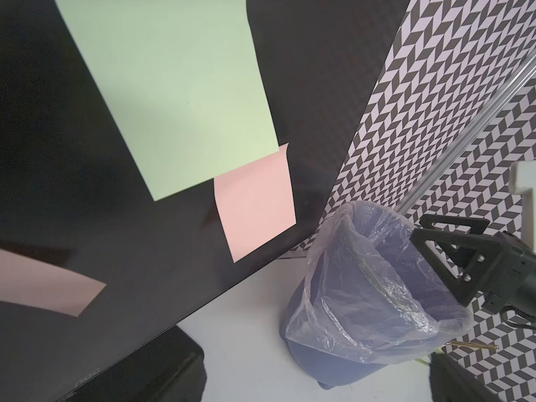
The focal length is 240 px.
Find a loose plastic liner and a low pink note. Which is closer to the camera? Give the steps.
Loose plastic liner: at (341, 232), depth ≈ 33.2 cm
Low pink note: at (15, 283), depth ≈ 10.0 cm
Depths: 10.0 < 33.2
Answer: low pink note
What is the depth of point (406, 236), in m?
0.466
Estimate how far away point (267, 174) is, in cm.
18.8
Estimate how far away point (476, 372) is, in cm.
64.6
